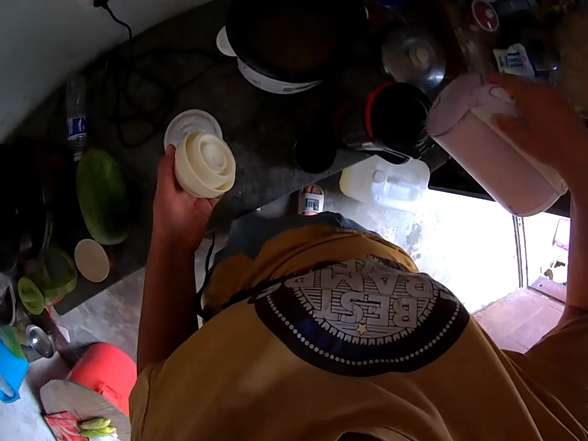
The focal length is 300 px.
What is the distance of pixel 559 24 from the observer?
0.621 metres

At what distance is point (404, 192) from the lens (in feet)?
3.579

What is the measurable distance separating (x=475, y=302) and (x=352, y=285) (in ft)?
6.349

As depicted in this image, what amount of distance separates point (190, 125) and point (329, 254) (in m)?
0.518

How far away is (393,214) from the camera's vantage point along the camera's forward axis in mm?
1448

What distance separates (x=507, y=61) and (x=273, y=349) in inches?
41.83

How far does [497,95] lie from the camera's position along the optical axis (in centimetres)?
25.4

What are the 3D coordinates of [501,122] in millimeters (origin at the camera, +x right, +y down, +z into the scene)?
(234, -115, 265)

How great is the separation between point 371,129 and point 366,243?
0.255 m

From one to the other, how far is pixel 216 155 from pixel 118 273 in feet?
1.869

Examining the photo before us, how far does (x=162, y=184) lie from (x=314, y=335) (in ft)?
0.841

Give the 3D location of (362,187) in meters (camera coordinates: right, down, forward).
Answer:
(0.256, -0.124, 1.087)

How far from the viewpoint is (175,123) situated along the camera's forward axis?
67.7cm

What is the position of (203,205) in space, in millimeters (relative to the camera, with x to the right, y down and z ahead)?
(-132, -21, 417)

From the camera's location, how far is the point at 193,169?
335 mm

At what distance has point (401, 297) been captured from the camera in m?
0.237

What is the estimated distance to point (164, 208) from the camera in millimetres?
345

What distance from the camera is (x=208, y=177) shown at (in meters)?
0.345
